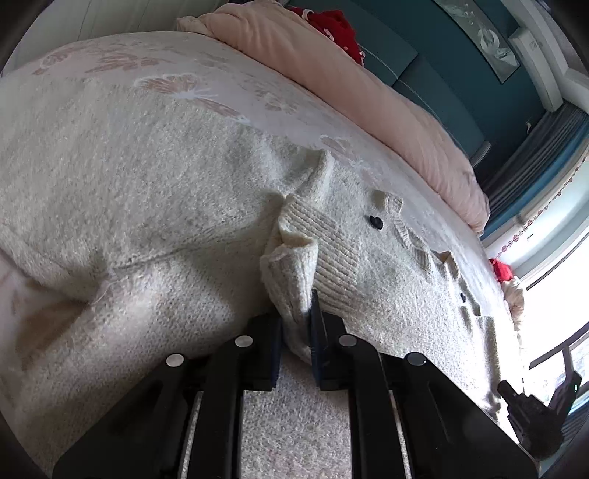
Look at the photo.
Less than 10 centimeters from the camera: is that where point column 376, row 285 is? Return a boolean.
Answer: false
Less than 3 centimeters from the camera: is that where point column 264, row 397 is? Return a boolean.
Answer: false
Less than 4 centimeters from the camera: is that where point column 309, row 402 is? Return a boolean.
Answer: false
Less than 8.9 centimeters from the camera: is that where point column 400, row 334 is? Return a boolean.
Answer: false
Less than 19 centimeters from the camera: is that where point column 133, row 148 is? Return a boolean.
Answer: true
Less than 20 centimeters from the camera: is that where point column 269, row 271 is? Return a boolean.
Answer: true
